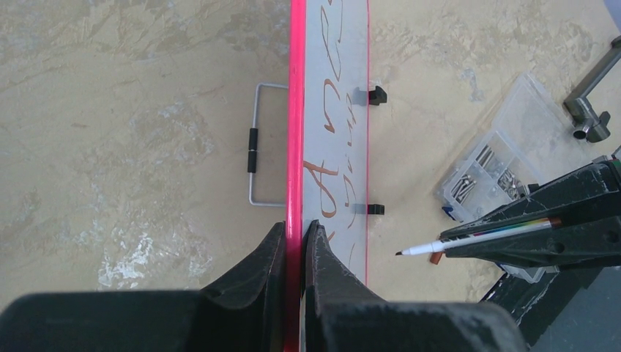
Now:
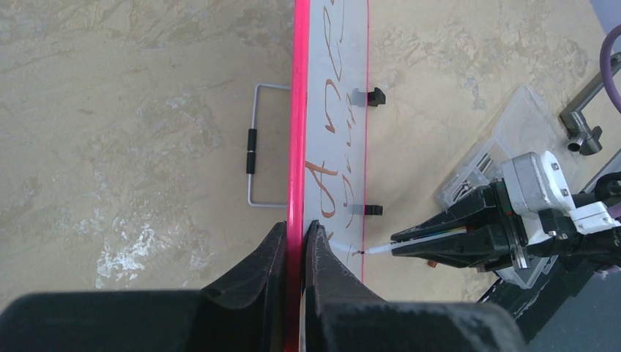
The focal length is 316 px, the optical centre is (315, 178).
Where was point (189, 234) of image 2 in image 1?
[186, 241]
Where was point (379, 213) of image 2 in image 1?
[381, 212]
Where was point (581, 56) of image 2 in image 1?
[585, 40]
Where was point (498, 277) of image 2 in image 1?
[504, 272]
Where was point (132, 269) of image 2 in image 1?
[132, 278]
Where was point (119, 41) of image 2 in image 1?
[109, 54]
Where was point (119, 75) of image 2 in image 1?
[111, 87]
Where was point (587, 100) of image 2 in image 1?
[593, 84]
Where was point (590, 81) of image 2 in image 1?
[596, 64]
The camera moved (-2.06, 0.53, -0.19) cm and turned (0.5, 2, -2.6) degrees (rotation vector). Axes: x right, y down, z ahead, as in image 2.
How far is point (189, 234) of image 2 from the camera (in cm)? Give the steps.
Same point in image 1: (186, 241)
Lens distortion: small
With the camera's turn undone = (186, 241) rotated by (-0.5, -2, 2.6) degrees = (170, 239)
Parallax in x = 170 - 189 = -19 px
Pixels from centre = 170 - 315 = -145 px
Depth = (focal length * move right - pixels from centre * move ahead) / parallax = (316 * (-2.06) - (-145) * (-0.19)) / (-19) = (-650.96 - 27.55) / (-19) = -678.51 / (-19) = 35.7 cm
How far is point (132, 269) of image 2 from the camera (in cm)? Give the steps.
Same point in image 1: (132, 278)
Lens distortion: small
With the camera's turn undone = (132, 278) rotated by (-0.5, -2, 2.6) degrees = (112, 274)
Parallax in x = 112 - 132 = -20 px
Pixels from centre = 112 - 315 = -203 px
Depth = (focal length * move right - pixels from centre * move ahead) / parallax = (316 * (-2.06) - (-203) * (-0.19)) / (-20) = (-650.96 - 38.57) / (-20) = -689.53 / (-20) = 34.5 cm
